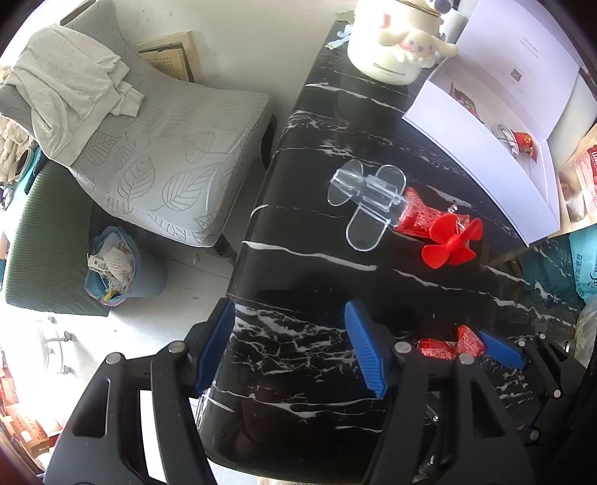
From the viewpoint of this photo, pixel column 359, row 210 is 6 in away.
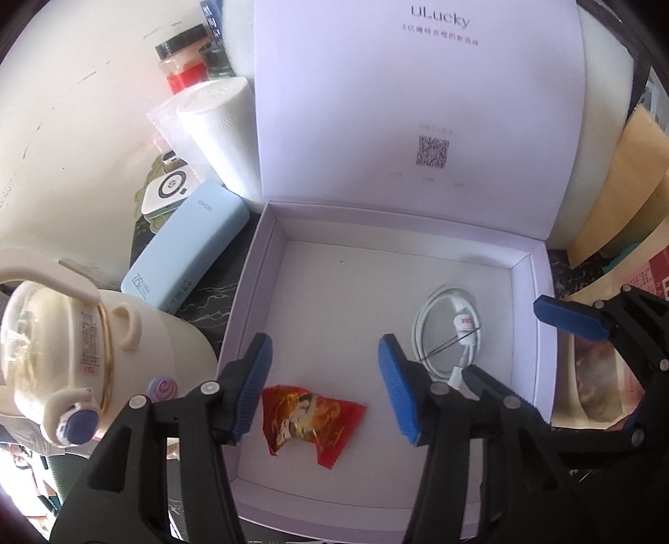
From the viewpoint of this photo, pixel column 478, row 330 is 6 in away.
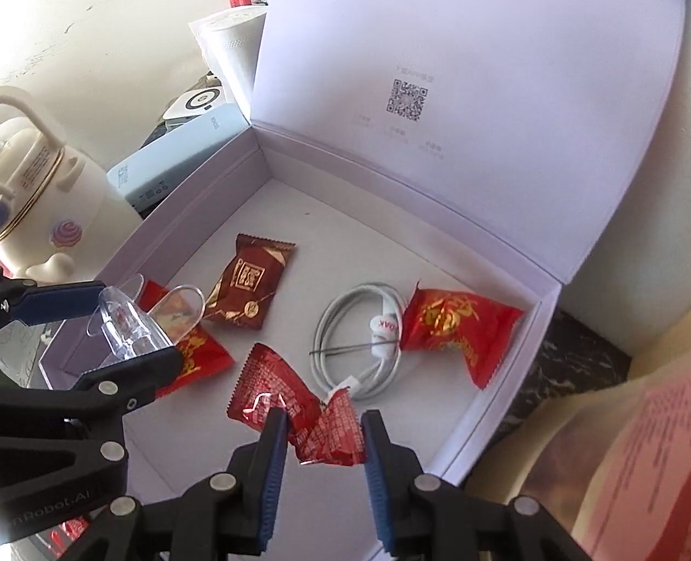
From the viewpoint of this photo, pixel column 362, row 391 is 6 in away.
